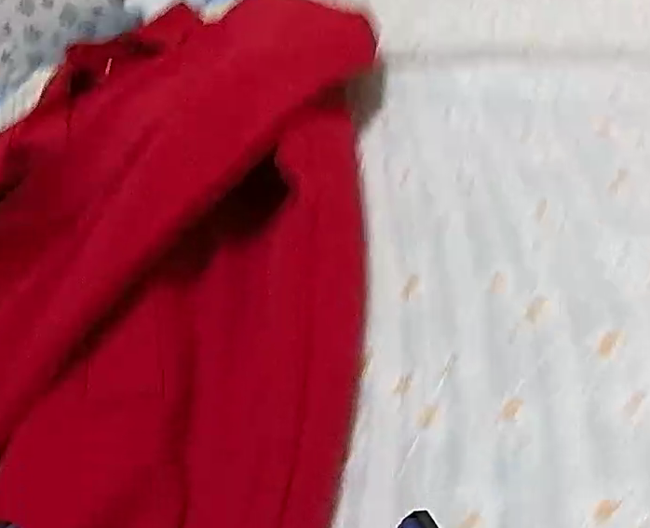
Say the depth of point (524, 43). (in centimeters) ~30.1 centimeters
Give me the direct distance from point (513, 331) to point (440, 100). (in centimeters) ~14.7 centimeters
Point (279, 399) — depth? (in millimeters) ~168 millimeters
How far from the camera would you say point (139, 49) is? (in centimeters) ~57.5 centimeters
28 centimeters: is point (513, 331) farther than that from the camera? No
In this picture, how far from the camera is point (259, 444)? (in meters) ~0.160 meters
